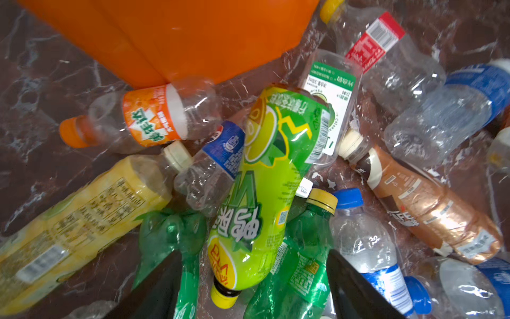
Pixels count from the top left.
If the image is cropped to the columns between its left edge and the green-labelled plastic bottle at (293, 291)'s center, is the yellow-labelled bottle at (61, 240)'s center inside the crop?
Yes
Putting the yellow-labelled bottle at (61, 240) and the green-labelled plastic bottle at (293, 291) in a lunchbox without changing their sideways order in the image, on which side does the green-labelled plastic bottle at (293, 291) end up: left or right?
Right
